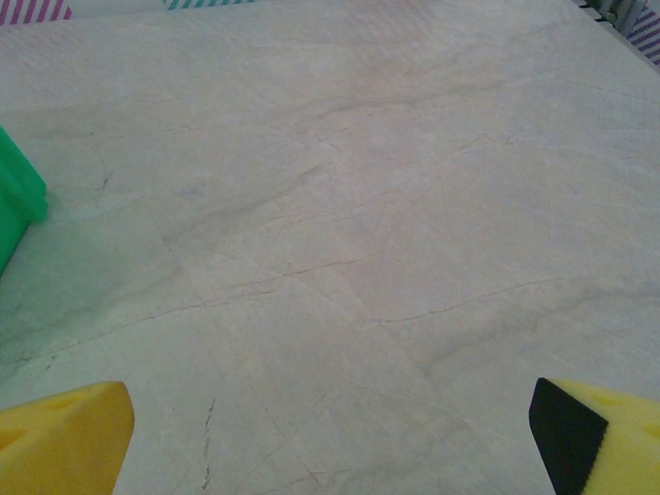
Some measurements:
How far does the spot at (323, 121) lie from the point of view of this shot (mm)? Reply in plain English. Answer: I'd estimate 263 millimeters.
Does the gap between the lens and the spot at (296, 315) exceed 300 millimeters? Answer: No
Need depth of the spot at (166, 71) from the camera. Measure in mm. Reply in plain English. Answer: Around 312 millimeters.
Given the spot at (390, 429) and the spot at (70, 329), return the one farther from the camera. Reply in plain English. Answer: The spot at (70, 329), it's more distant.
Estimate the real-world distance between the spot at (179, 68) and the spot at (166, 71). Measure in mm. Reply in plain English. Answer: That's roughly 10 millimeters.
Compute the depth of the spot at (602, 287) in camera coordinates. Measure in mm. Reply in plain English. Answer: Around 176 millimeters.
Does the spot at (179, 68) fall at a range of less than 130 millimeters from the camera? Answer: No
